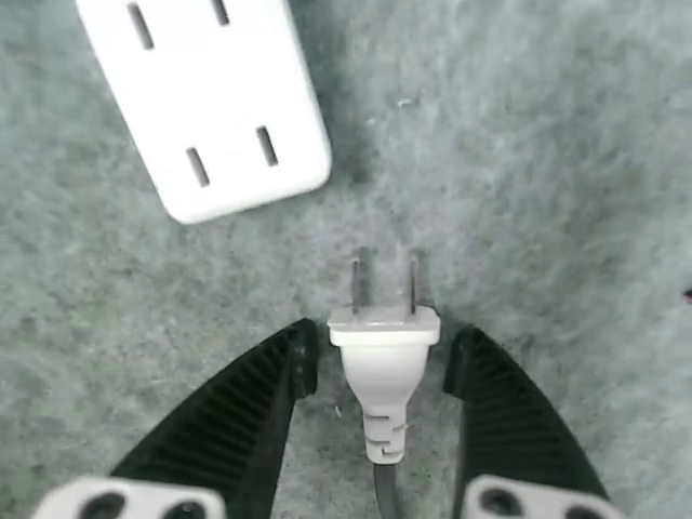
[request] is the camera less than 5cm away from the white plug at (381, 369)
[reply] no
[request] What distance is the spot at pixel (154, 470) from the camera at in cm?
[reply] 8.2cm
[request] Q: distance between the spot at pixel (640, 185) and the white plug at (381, 369) in cm?
[reply] 6.7cm
[request] Determine whether the spot at pixel (202, 364) is located at a distance greater than 16cm from the camera.
[reply] no
[request] How long would a straight line from the spot at pixel (154, 470) to the spot at pixel (594, 250) be in cm?
[reply] 9.8cm
[request] How far from the camera would you say the spot at pixel (640, 185) is in cm?
[reply] 10.3cm
[request] From this vantage point, how far off is the spot at pixel (594, 250) in cm?
[reply] 10.9cm
[request] Distance of the spot at pixel (310, 315) from the lens in cm?
[reply] 11.2cm
